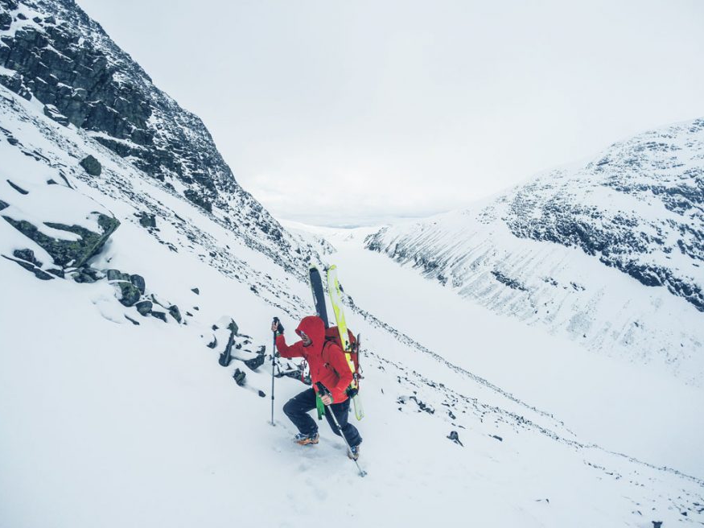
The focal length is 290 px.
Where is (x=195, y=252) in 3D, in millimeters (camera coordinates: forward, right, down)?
(15758, -8468, -603)

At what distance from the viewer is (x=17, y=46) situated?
119 ft

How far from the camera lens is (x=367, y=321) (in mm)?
26480

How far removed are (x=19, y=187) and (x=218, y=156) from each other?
65.4m

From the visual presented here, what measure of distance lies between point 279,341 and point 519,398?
30043mm

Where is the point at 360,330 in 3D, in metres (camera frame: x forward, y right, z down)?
(21.38, 0.55, 4.88)

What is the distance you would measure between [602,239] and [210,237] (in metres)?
76.9

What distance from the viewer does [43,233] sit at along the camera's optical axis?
21.2 ft

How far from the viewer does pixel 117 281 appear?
692 centimetres

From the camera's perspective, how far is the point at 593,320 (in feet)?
171

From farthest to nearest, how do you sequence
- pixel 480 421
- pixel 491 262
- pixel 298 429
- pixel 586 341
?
pixel 491 262 > pixel 586 341 > pixel 480 421 > pixel 298 429

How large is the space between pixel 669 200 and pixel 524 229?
2981 centimetres

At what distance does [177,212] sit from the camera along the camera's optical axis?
2657 centimetres

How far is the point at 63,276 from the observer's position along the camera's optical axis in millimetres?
6204

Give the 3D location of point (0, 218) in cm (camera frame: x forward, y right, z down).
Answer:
(602, -725, -93)

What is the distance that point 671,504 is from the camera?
1245 centimetres

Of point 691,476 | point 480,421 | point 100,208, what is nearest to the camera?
point 100,208

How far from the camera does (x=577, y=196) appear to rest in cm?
7570

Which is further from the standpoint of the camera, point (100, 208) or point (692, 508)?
point (692, 508)

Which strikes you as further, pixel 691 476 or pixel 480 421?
pixel 691 476

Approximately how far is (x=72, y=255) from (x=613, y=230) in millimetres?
85271

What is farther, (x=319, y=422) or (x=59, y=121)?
(x=59, y=121)

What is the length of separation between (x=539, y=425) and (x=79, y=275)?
25.4 metres
